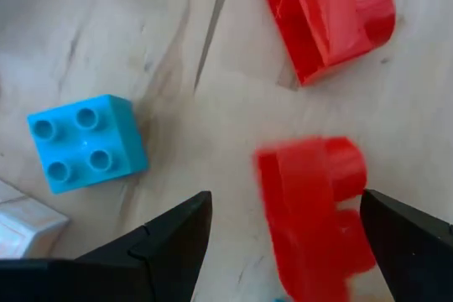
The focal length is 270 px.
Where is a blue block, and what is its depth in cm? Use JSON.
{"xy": [85, 143], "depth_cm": 10.2}
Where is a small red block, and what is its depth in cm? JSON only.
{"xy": [316, 209], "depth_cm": 9.4}
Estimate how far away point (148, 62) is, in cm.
12.0
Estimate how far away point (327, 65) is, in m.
0.093
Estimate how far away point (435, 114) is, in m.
0.127
